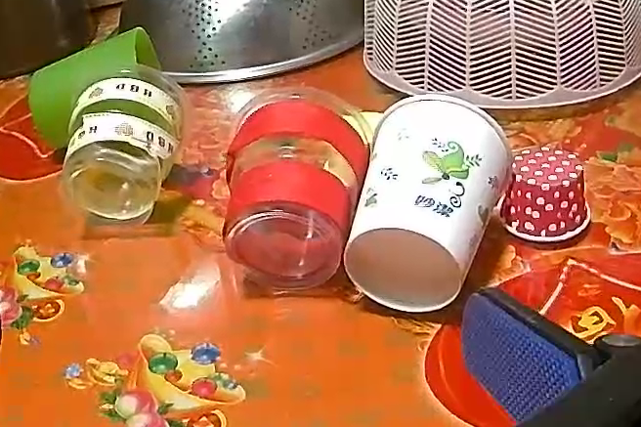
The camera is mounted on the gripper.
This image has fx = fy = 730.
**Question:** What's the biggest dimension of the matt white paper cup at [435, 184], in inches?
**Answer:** Around 3.8 inches

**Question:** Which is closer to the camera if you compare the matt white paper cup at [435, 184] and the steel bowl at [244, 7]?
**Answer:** The matt white paper cup

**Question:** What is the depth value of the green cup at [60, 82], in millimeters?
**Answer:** Around 458 millimeters

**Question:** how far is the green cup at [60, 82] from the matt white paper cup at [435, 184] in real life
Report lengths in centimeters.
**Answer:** Around 26.2 centimeters

